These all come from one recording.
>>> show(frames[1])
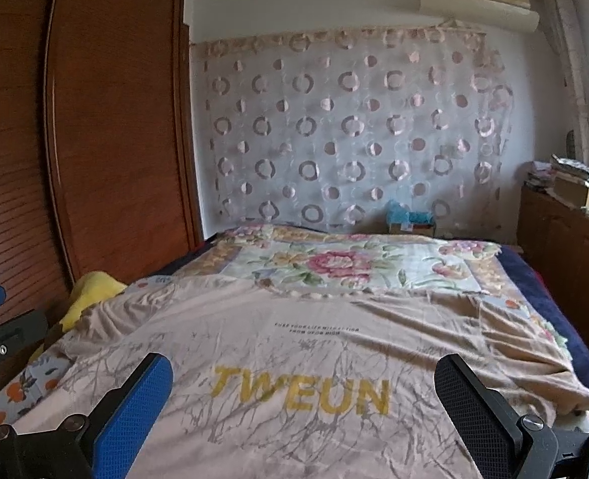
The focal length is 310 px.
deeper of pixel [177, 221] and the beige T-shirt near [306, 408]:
pixel [177, 221]
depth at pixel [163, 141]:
1.10 m
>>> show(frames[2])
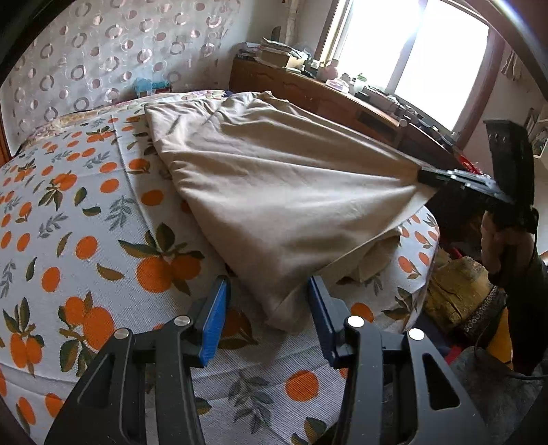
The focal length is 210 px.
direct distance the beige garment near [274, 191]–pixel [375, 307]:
0.12 m
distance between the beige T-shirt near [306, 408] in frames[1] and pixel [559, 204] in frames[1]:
1.91 m
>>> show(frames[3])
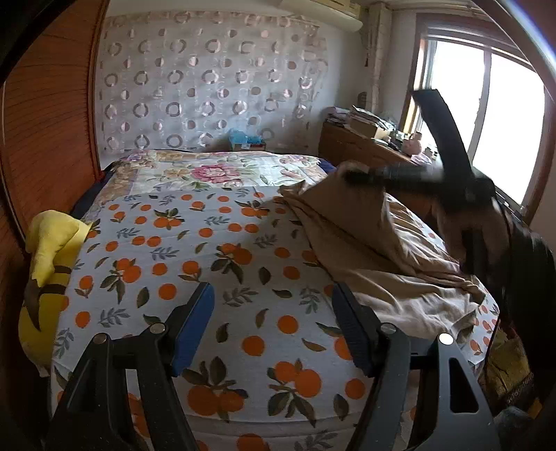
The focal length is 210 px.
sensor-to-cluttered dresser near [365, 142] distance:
1.60 m
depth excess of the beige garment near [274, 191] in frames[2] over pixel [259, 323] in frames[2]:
0.05 m
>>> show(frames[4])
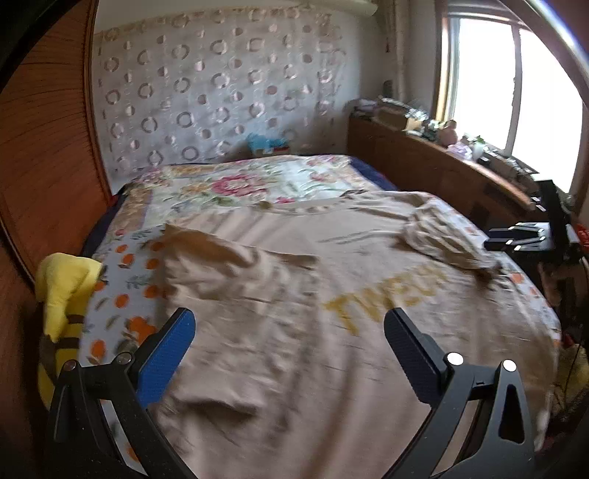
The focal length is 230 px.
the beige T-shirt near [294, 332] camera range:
0.19 m
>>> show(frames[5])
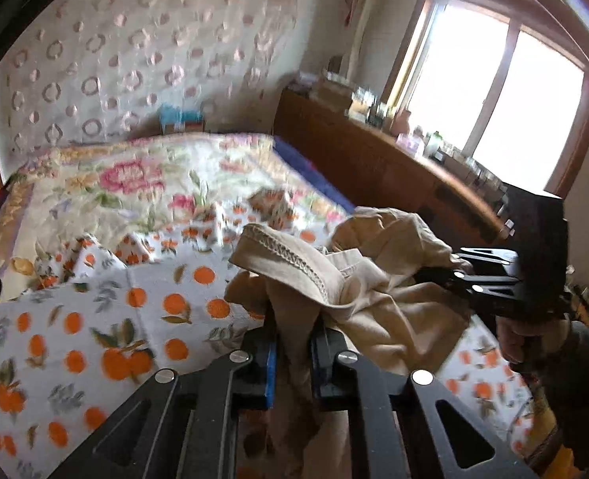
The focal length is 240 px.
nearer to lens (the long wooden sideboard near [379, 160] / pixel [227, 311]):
pixel [227, 311]
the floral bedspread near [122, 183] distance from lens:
0.66 m
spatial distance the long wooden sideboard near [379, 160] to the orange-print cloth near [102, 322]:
1.45 m
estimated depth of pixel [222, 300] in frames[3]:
0.20 m
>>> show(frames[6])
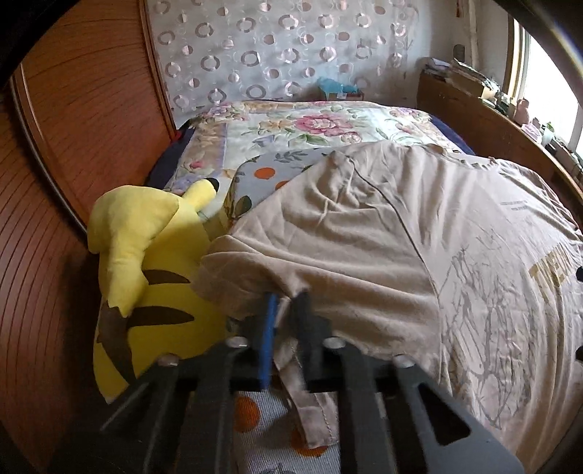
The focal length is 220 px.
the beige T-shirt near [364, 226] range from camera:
0.15 m
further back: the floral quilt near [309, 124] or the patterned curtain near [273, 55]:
the patterned curtain
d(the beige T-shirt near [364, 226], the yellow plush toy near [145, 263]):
0.26 m
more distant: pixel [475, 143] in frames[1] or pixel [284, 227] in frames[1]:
pixel [475, 143] in frames[1]
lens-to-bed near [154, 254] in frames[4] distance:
0.27 m
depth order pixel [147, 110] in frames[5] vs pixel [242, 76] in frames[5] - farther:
pixel [242, 76] in frames[5]
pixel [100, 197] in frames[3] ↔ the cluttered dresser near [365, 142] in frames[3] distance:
1.87 m
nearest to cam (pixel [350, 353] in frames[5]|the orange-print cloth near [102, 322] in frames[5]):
pixel [350, 353] in frames[5]
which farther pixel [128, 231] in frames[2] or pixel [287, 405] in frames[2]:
pixel [128, 231] in frames[2]
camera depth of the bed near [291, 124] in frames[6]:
0.86 m
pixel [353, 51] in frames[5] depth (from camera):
1.50 m
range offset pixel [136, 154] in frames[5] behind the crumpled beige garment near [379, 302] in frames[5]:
0.69 m
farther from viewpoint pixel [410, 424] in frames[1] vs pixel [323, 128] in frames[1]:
pixel [323, 128] in frames[1]
